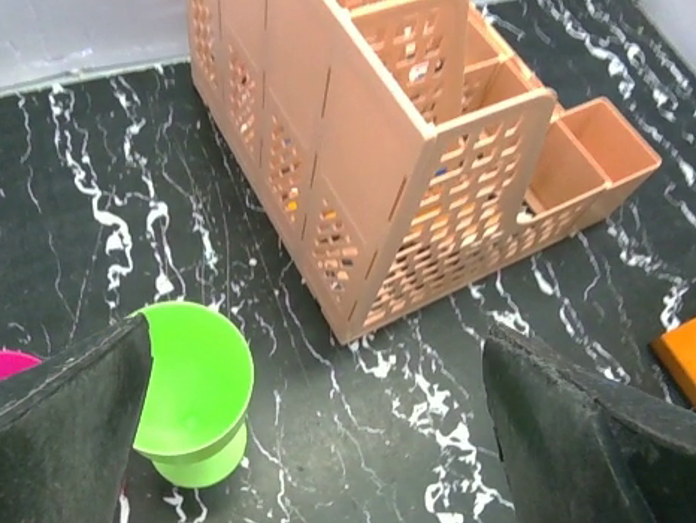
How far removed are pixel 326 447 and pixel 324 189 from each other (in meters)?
0.204

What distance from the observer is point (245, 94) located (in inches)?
18.56

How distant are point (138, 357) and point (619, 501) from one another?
0.104 metres

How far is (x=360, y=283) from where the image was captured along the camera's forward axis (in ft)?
1.312

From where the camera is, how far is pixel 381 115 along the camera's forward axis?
287mm

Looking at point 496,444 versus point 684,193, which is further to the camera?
point 684,193

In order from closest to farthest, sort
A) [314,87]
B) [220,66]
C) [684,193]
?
[314,87] < [220,66] < [684,193]

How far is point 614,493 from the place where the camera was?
0.082 meters

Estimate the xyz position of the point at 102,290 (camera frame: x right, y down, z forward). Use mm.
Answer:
(-208, 25, 486)

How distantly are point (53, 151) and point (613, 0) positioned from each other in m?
0.708

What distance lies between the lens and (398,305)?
0.490 meters

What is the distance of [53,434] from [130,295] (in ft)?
1.368

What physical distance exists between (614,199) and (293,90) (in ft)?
1.112

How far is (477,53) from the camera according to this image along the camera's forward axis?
1.939 ft

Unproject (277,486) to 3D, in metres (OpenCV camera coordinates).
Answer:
(-0.054, 0.169, 0.437)

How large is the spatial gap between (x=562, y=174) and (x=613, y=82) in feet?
0.742

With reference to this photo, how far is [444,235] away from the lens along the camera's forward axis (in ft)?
1.289

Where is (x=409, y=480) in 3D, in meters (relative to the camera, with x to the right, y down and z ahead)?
(0.048, 0.170, 0.455)

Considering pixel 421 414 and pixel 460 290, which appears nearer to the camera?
pixel 421 414

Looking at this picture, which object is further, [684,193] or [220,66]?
[684,193]

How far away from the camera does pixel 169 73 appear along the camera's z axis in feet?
1.991

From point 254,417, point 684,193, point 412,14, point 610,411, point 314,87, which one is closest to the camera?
point 610,411

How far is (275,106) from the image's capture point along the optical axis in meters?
0.417
